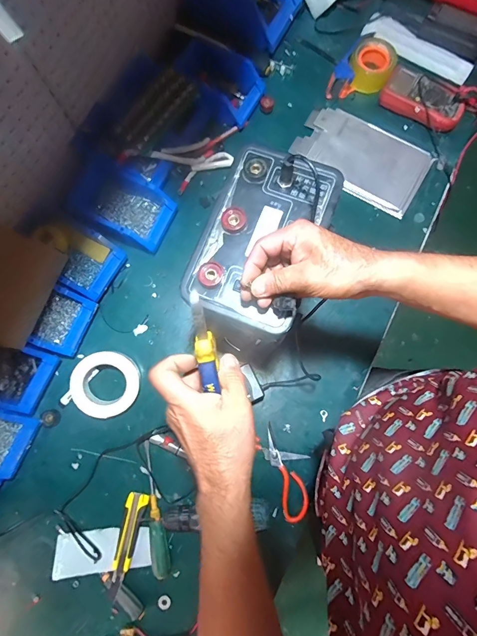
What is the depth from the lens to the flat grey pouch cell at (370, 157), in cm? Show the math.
Edges: (304, 125), (420, 186)
True size parallel to the image plane ≈ 28.5 cm
Size in pixels = √((420 − 304)² + (186 − 125)²) = 131 px
Focal length ≈ 340 px
Distance from the camera = focal length × true size / size in pixels = 340 × 28.5 / 131 = 74.0 cm
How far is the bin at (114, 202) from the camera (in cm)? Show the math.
Edges: (77, 179), (169, 226)
True size parallel to the image plane ≈ 20.3 cm
Size in pixels = √((169 − 77)² + (226 − 179)²) = 103 px
Distance from the camera = focal length × true size / size in pixels = 340 × 20.3 / 103 = 67.0 cm
